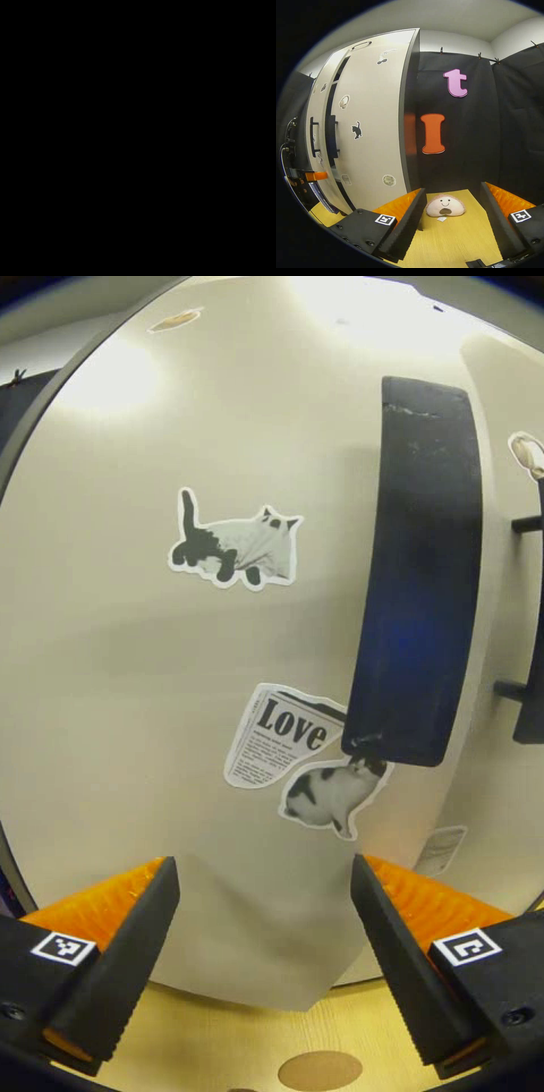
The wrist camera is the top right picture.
### In the actual world, the pink smiley plush @ x=445, y=205 is how far from the cabinet @ x=371, y=149?
1) 10cm
2) 47cm
3) 28cm
4) 16cm
2)

### How much farther into the scene does the pink smiley plush @ x=445, y=205 lie than the cabinet @ x=371, y=149?
1) 3cm
2) 13cm
3) 6cm
2)

### distance from camera to the spot at pixel x=443, y=58?
1) 133cm
2) 33cm
3) 53cm
4) 84cm
4)

### Could you check which is nearer to the camera, the spot at pixel x=388, y=195 or the spot at pixel x=522, y=147?
1) the spot at pixel x=388, y=195
2) the spot at pixel x=522, y=147
1)

### What's the camera depth reading for the spot at pixel x=496, y=125?
1) 73cm
2) 43cm
1)

### What's the spatial distance between the spot at pixel x=388, y=195 and the spot at pixel x=443, y=58?
1) 75cm
2) 116cm
2)

### Distance from camera to the spot at pixel x=507, y=182 minus distance to the spot at pixel x=522, y=184: what is it?
1) 8cm
2) 14cm
2)

